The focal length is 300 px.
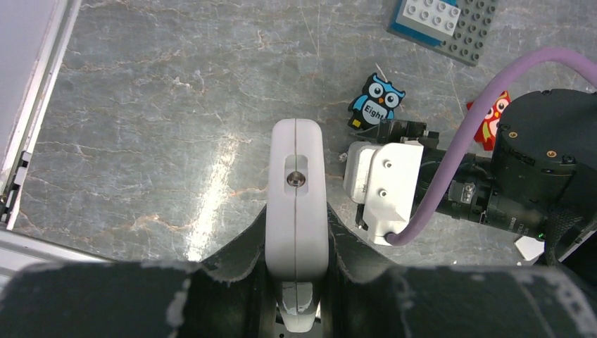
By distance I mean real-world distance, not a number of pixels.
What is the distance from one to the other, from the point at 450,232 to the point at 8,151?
21.61 inches

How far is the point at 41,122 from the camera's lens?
34.3 centimetres

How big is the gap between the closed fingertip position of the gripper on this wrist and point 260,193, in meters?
0.232

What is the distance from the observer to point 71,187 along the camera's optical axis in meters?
0.350

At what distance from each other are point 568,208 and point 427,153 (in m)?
0.101

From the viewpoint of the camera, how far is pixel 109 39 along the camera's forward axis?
1.134ft

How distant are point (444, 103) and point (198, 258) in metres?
0.372

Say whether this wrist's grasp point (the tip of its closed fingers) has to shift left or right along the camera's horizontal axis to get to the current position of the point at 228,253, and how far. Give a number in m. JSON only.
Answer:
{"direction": "left", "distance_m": 0.021}

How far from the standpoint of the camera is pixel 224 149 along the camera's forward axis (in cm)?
36.7

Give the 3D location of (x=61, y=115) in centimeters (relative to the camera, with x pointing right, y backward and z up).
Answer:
(-27.7, -34.4, 6.2)

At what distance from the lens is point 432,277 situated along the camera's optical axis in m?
0.038

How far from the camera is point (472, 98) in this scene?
1.317ft

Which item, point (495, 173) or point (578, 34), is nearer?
point (495, 173)

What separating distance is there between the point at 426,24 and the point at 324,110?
15.0 cm

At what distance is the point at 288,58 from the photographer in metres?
0.370

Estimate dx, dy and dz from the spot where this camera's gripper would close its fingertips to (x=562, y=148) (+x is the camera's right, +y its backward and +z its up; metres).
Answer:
(0.145, -0.017, 0.031)

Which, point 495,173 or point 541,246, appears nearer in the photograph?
point 495,173

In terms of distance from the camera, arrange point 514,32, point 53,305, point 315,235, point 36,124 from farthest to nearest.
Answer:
point 514,32
point 36,124
point 315,235
point 53,305

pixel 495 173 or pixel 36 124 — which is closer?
pixel 495 173

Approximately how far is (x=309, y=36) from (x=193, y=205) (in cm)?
25.0

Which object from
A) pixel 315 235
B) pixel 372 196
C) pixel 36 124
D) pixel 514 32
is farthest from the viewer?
pixel 514 32

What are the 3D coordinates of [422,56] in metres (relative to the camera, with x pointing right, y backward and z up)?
(0.154, -0.390, 0.145)

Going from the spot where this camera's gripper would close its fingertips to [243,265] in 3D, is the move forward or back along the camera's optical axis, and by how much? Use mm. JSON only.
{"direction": "back", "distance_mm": 67}

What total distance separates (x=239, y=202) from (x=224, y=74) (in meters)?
0.156

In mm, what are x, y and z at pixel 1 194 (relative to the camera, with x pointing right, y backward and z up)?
(-344, -342, -29)

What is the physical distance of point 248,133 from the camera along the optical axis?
37.0cm

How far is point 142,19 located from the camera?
348mm
